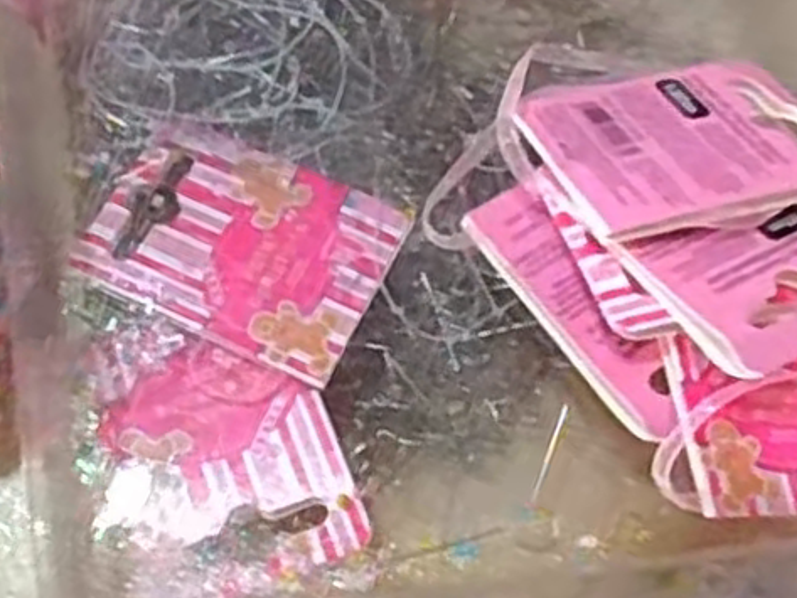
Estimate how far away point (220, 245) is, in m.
0.216
